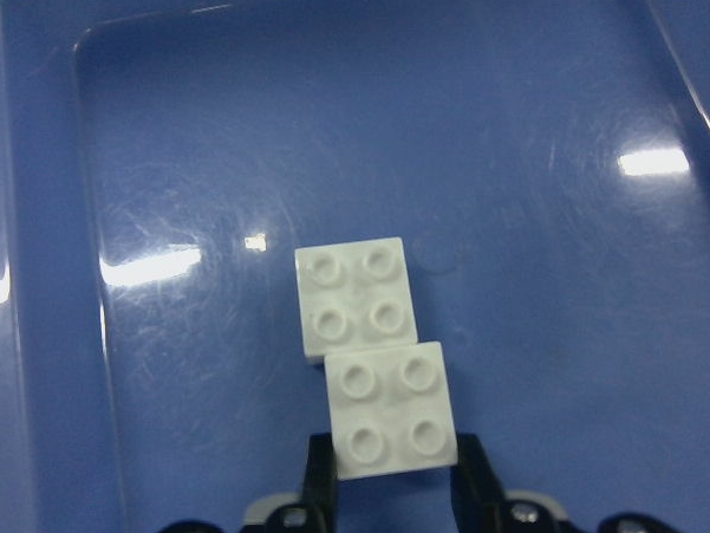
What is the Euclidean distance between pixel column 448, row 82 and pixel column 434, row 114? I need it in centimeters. roughly 1.4 cm
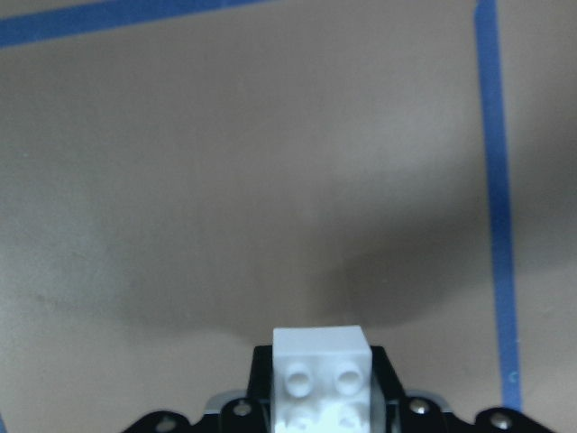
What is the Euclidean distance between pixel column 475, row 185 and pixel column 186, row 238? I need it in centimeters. roughly 13.6 cm
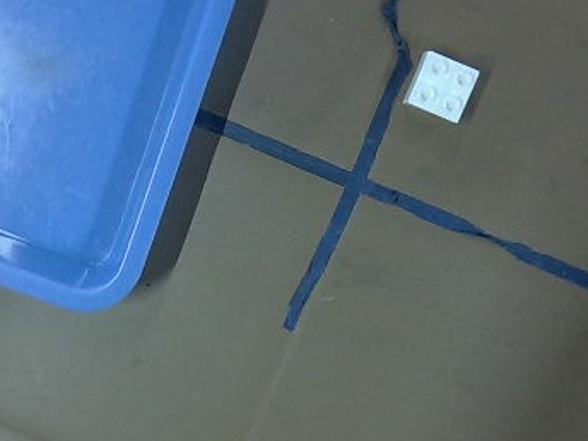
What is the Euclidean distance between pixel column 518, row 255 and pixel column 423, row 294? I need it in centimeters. roughly 6.3 cm
